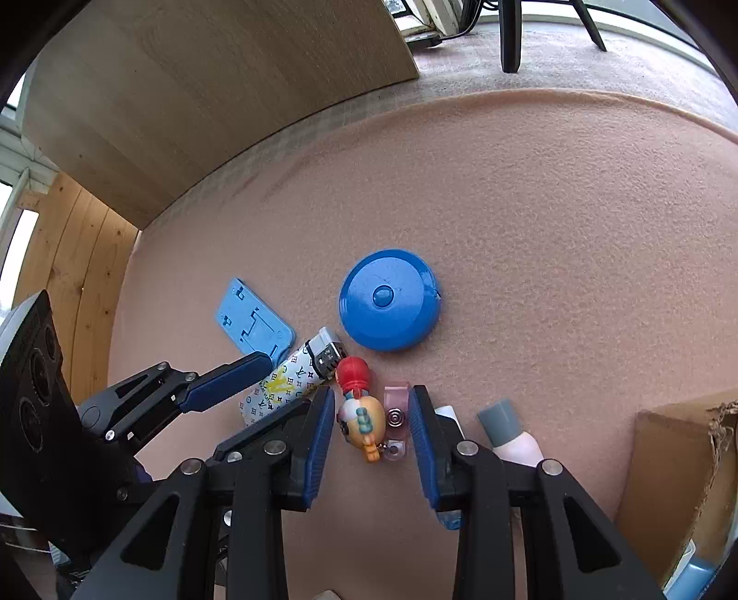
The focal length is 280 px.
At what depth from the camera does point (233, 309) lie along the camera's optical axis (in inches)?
7.42

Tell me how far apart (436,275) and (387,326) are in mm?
36

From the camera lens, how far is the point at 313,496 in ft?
0.24

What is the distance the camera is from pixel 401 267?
0.13 metres

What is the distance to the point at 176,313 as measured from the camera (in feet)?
0.81

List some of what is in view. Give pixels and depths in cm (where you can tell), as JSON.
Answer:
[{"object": "cardboard box", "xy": [683, 462]}, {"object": "grey cap", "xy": [508, 434], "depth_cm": 9.4}, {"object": "red hat", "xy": [354, 374], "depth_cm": 12.4}, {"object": "pink clip", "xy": [397, 416], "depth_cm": 12.5}]

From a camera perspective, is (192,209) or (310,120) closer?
(310,120)

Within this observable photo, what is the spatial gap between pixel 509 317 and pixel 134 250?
618 mm

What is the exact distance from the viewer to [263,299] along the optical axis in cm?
18.5

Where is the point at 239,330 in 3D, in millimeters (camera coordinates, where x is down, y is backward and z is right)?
(7, -183, -91)

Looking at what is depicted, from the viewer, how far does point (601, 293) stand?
0.322 feet

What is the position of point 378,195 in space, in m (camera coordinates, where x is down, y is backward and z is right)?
(-0.076, -0.161, 0.005)

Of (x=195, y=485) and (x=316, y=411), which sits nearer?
(x=195, y=485)

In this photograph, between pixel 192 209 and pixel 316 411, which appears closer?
pixel 316 411

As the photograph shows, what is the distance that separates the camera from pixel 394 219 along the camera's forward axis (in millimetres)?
153

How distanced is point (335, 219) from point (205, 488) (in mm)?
159

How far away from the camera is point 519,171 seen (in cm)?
12.5

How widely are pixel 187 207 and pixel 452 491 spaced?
0.41m
